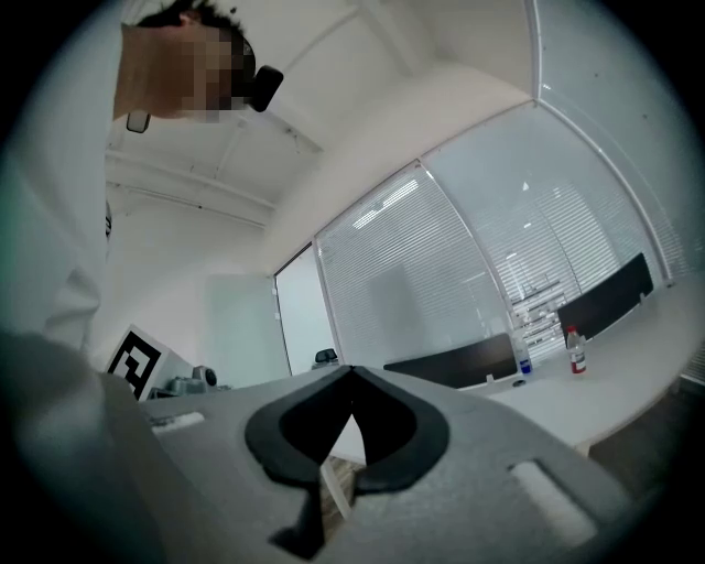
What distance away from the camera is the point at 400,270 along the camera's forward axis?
109.5 cm

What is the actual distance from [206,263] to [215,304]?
0.504 m

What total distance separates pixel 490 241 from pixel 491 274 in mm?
188

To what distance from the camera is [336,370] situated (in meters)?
0.101

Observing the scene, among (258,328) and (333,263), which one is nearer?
(333,263)

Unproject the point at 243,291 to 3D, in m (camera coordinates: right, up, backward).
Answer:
(-1.270, -0.108, -1.729)

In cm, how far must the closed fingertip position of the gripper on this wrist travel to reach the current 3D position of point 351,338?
121.2

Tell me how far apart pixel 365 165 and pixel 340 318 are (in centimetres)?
140.9

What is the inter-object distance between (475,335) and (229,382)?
2036 mm

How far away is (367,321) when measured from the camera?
119.7 centimetres

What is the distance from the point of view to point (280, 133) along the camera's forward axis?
1.550 m

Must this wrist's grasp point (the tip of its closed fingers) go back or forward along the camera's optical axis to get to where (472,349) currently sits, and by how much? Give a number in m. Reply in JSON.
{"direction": "forward", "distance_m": 0.635}

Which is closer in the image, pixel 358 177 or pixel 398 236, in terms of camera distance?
pixel 398 236

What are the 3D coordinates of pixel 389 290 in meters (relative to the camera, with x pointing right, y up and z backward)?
(0.244, -0.057, -1.129)

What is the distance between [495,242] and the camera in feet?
2.476

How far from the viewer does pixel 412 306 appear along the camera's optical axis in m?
1.019

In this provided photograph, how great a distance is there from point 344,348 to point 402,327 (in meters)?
0.525

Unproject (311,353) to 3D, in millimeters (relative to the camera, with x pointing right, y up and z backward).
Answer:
(-453, -756, -1669)

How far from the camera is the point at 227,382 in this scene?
1228 millimetres

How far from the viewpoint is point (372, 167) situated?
4.339 ft

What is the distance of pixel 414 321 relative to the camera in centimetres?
99.8

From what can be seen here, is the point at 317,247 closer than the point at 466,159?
No

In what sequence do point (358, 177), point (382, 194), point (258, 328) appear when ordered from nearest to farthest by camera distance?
point (382, 194) < point (358, 177) < point (258, 328)

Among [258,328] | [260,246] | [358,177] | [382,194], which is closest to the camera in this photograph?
[382,194]

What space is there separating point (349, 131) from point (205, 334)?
106.67 inches

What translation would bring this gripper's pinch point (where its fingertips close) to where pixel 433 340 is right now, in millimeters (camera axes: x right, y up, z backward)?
(482, -299, -804)

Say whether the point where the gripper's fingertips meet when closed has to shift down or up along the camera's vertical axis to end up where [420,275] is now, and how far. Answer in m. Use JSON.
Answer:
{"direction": "up", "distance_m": 0.092}
